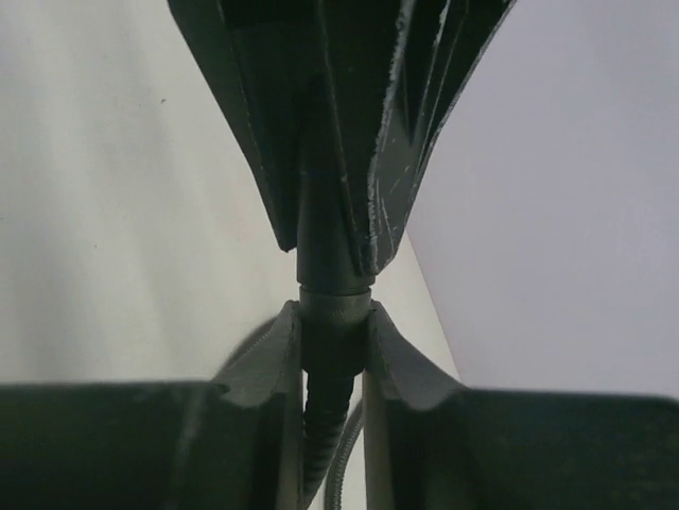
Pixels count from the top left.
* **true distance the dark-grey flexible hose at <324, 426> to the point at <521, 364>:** 24.3 in
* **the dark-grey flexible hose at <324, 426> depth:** 4.7 in
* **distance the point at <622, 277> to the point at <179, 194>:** 22.5 in
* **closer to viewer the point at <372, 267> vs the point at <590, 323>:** the point at <372, 267>
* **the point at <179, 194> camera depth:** 13.2 in
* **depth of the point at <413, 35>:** 3.6 in
